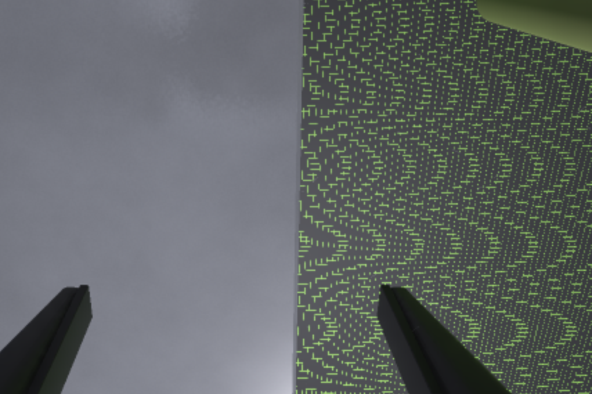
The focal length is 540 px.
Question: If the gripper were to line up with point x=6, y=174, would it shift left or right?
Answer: left

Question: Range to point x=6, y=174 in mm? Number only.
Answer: 236

